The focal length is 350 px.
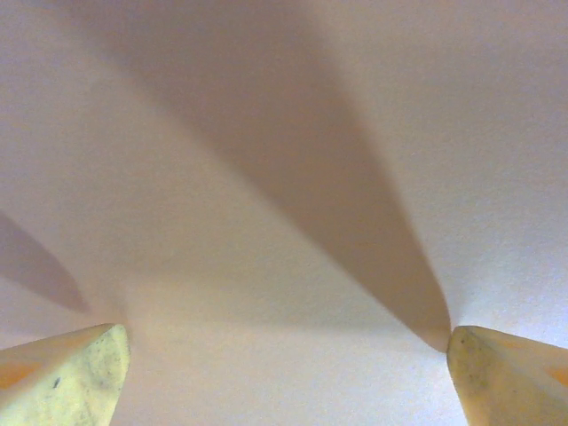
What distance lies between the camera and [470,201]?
0.081 metres

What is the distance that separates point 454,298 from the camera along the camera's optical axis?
0.089m

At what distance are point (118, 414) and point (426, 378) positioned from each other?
96mm

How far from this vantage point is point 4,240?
0.091m

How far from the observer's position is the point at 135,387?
0.349 feet

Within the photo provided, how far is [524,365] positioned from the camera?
0.069m

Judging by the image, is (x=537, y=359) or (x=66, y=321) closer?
(x=537, y=359)

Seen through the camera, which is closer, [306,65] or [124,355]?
[306,65]

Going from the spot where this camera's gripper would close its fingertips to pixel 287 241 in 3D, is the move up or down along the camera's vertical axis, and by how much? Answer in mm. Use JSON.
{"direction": "up", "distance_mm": 23}

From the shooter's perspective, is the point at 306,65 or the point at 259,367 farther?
the point at 259,367

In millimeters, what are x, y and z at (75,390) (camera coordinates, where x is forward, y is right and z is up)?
(73, -44, -37)

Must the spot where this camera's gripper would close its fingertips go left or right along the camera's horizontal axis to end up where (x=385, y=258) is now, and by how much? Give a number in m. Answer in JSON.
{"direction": "right", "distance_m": 0.024}

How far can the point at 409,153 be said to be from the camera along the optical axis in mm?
78

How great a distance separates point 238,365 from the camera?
0.331 feet

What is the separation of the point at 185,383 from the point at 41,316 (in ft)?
0.151

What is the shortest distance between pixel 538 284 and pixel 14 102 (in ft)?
0.436

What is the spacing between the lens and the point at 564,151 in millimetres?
76

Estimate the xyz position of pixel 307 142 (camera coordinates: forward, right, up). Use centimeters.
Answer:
(7.8, 0.5, 1.6)

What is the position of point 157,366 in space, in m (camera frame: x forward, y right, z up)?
(0.103, -0.038, -0.046)

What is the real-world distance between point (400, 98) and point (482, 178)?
0.087 feet

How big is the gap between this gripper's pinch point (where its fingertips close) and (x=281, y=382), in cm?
2.1

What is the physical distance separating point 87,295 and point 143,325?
0.017 metres

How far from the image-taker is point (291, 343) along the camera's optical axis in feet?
0.319

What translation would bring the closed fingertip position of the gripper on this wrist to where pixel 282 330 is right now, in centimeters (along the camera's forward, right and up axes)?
(0.1, -0.1, -0.3)
